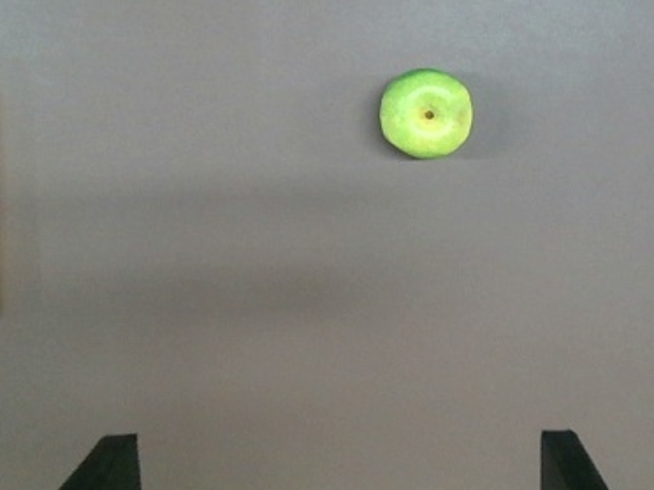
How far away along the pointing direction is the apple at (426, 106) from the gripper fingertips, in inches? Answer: 16.4 in
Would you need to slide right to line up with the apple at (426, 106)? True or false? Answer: true
